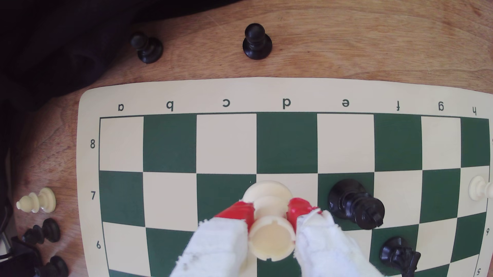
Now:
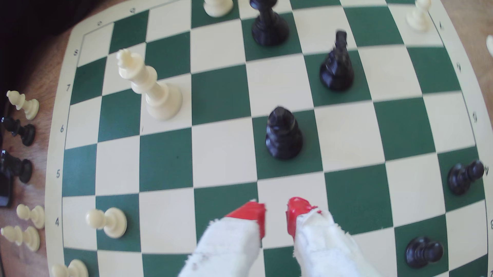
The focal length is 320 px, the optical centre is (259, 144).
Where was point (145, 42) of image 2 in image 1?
[194, 171]
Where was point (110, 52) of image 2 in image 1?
[144, 167]
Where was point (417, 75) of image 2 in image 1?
[455, 244]
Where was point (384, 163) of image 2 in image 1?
out of view
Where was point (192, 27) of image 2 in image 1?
[258, 167]
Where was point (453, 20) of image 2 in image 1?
out of view
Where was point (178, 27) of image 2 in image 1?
[238, 161]
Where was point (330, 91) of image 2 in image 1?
[383, 265]
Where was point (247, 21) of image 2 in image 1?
[324, 175]
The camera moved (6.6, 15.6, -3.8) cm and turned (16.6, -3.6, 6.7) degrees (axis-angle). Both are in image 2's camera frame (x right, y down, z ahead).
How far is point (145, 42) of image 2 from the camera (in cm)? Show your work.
Match in image 1: (194, 171)
Lens distortion: too large to triangulate
Depth ≈ 22.2 cm
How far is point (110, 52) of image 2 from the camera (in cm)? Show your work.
Match in image 1: (144, 167)
Lens distortion: too large to triangulate
Depth ≈ 22.6 cm
